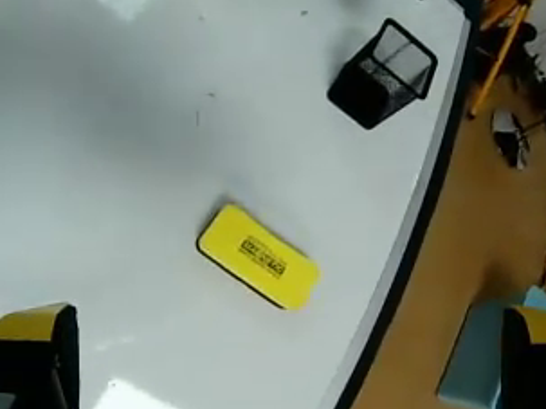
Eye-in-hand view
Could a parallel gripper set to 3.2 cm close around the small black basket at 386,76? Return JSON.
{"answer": false}

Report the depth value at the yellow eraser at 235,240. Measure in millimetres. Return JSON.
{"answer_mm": 324}

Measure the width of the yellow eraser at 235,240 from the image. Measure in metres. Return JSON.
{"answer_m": 0.051}

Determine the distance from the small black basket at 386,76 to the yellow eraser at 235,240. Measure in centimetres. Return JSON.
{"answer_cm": 22.0}

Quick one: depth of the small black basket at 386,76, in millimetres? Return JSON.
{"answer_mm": 377}

